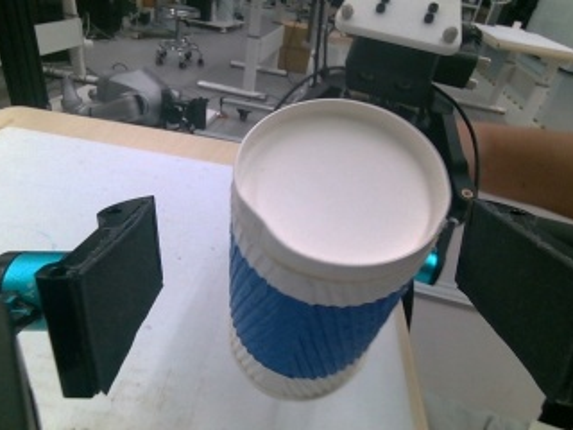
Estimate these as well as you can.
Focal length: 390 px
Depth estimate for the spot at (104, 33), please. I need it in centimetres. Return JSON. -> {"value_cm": 368.9}
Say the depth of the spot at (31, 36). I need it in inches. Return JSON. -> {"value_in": 44.4}
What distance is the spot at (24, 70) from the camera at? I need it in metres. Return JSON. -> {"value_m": 1.145}
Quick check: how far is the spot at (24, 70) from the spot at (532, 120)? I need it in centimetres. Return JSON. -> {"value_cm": 311.4}
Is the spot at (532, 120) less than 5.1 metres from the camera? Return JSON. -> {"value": true}
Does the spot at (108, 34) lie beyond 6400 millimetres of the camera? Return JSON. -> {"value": false}
